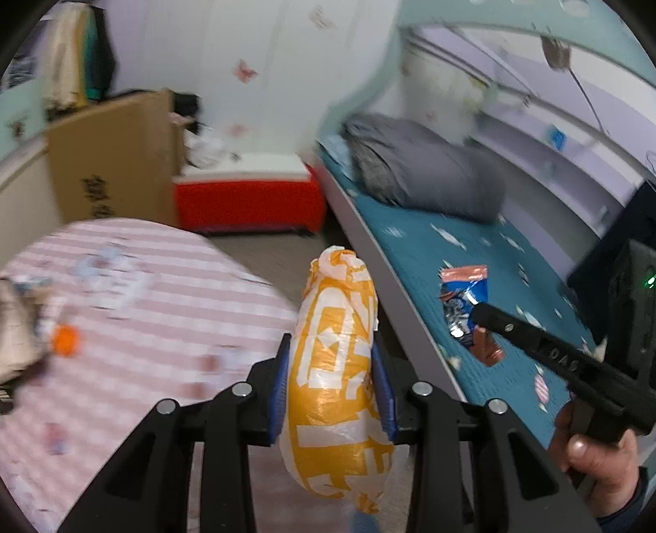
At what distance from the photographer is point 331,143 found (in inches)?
52.90

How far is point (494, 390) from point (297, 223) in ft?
3.921

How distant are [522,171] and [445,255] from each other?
3.517 feet

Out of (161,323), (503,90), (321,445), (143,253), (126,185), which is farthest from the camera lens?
(503,90)

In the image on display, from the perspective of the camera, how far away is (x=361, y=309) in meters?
0.111

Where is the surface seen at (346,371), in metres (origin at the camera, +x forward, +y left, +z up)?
(0.093, -0.007, -0.040)

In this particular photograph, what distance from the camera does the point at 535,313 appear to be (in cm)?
75.5

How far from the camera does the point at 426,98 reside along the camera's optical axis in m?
1.334

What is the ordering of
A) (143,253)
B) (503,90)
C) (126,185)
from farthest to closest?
(503,90)
(126,185)
(143,253)

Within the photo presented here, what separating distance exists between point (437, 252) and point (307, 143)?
1.015 metres

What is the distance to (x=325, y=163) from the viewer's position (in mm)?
1345

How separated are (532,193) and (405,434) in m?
1.788

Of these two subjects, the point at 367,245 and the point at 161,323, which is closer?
the point at 161,323

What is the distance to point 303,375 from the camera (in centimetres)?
9.1

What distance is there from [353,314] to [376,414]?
43 mm

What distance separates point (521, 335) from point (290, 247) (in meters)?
1.316

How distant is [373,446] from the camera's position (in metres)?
0.077

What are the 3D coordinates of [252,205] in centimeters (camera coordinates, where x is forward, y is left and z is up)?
(121.9, 37.3, 30.4)

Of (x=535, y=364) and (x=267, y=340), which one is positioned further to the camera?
(x=535, y=364)

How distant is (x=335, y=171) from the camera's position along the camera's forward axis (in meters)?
1.262

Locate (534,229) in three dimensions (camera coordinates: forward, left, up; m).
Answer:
(1.235, -1.310, 0.251)

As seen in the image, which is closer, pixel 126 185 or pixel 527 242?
pixel 126 185

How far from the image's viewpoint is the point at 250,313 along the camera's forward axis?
8.50 inches
